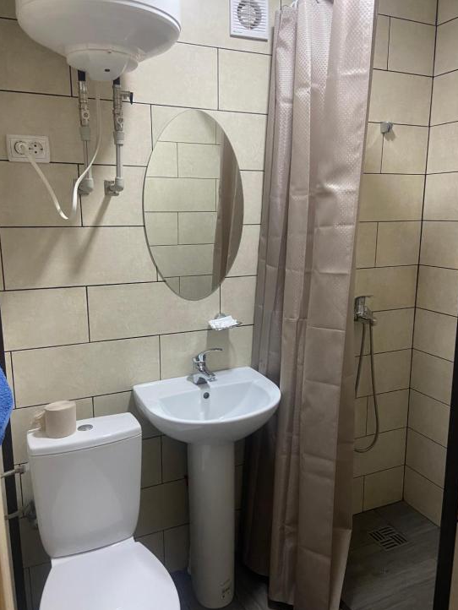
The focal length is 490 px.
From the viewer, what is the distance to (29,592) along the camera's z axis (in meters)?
1.83

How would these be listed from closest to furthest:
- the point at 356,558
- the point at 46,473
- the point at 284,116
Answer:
the point at 46,473
the point at 284,116
the point at 356,558

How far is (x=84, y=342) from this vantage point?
179 centimetres

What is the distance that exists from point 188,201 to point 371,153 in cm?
90

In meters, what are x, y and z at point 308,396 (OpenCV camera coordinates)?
(0.29, 0.33, 1.78)

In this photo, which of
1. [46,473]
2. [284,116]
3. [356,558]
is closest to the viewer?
[46,473]

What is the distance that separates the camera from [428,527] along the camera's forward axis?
2429 mm

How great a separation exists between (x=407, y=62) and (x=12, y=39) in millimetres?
1640

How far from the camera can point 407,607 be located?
196 cm

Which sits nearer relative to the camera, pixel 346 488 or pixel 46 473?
pixel 46 473

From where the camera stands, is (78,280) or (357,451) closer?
(78,280)

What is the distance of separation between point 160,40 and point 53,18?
0.29m

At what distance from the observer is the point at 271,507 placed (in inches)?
81.0

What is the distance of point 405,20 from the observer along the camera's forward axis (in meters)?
2.16

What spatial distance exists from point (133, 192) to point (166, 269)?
12.3 inches

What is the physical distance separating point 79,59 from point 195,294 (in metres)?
0.92

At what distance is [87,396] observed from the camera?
1828 millimetres

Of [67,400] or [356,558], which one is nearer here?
[67,400]

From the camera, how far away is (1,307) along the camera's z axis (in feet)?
5.34

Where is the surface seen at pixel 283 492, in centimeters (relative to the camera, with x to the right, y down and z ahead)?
(21, 73, 190)

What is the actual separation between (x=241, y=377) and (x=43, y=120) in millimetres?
1186

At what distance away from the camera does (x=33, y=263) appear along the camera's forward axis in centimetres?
165

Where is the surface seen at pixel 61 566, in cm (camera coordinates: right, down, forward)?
(-54, 84, 155)
